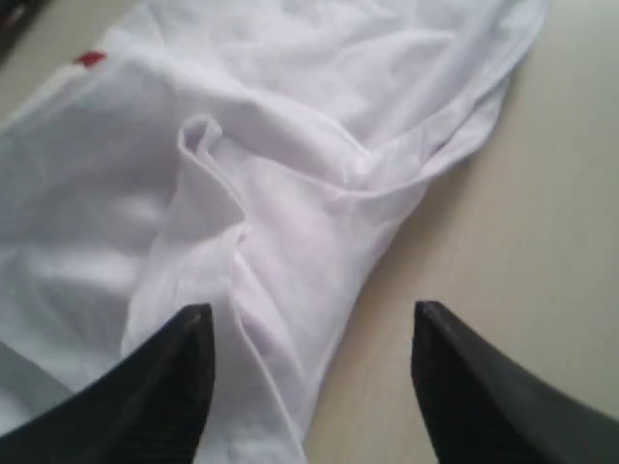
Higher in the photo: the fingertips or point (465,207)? point (465,207)
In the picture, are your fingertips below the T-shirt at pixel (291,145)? yes
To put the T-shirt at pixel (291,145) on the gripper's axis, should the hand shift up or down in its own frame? up
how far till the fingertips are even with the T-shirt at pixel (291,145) 9.4 cm
